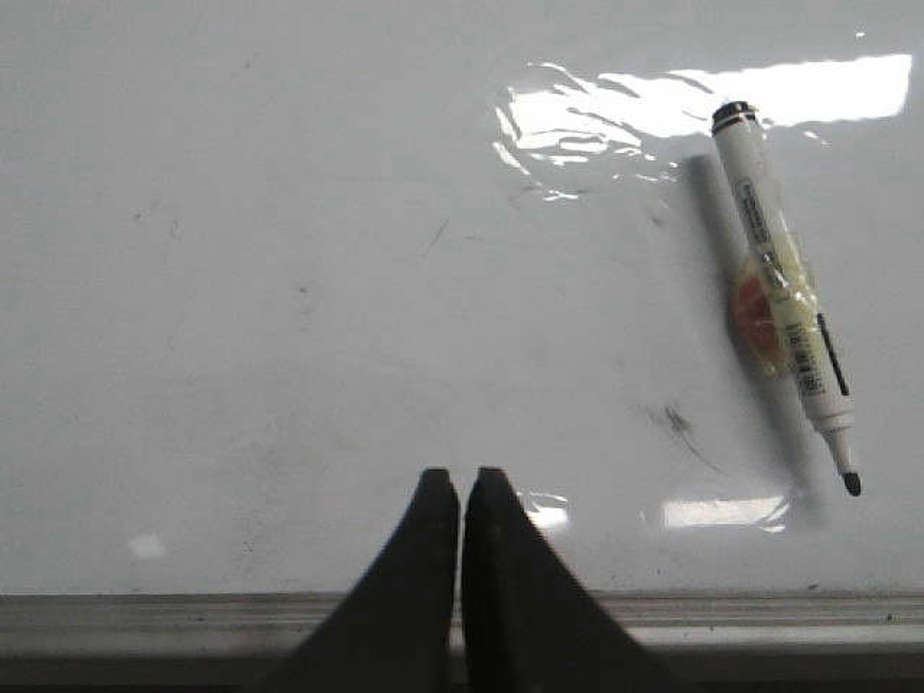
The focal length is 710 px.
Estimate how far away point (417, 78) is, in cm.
27.9
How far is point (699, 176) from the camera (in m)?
0.272
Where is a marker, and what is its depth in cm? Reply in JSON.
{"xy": [784, 273], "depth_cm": 24.2}
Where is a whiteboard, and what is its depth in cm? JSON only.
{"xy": [332, 249], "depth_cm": 26.6}
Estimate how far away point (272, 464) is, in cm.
25.2
